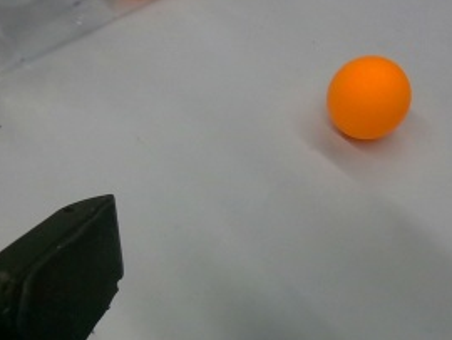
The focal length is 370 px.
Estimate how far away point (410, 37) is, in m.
0.234
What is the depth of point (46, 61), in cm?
22.7
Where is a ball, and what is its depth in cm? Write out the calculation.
Position in the image: (369, 97)
Edges: (369, 56), (369, 141)
Span in the image = 141 − 56 = 85 px
Real span ≈ 4.0 cm
Distance from the camera = focal length × real span ÷ span in the image = 370 × 4.0 ÷ 85 = 17.4 cm
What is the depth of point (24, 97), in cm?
21.1
